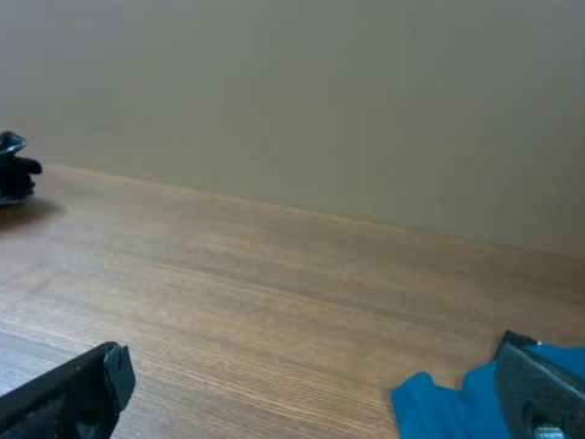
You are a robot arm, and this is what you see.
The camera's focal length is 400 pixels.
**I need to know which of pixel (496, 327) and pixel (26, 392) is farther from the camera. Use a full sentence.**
Of pixel (496, 327) and pixel (26, 392), the more remote from the camera is pixel (496, 327).

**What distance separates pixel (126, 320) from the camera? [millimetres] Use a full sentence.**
Along the camera's viewing axis, pixel (126, 320) is 384 millimeters out.

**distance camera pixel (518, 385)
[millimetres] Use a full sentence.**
The z-distance from the camera to pixel (518, 385) is 84 millimeters.

